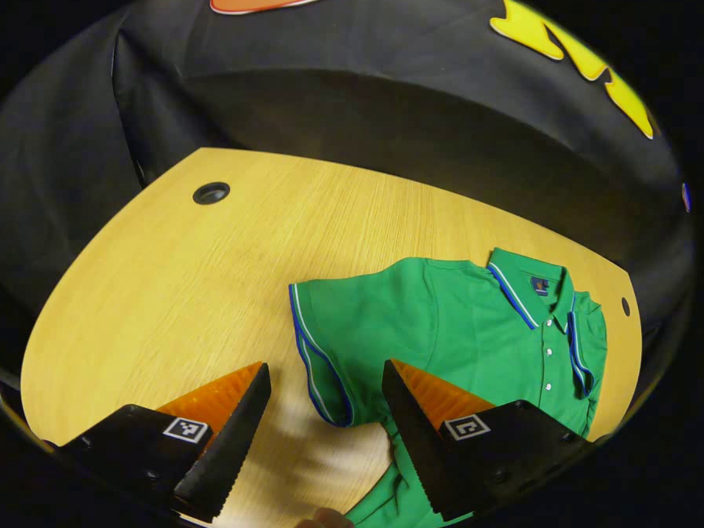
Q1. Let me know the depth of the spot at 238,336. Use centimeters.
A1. Close to 18.5 cm.

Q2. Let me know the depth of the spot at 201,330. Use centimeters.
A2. Close to 18.0 cm.

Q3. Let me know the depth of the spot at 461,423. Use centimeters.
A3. Close to 6.6 cm.

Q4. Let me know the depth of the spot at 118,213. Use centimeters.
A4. Close to 24.4 cm.

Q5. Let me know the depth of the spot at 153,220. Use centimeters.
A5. Close to 24.8 cm.

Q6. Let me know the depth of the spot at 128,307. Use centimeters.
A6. Close to 17.3 cm.

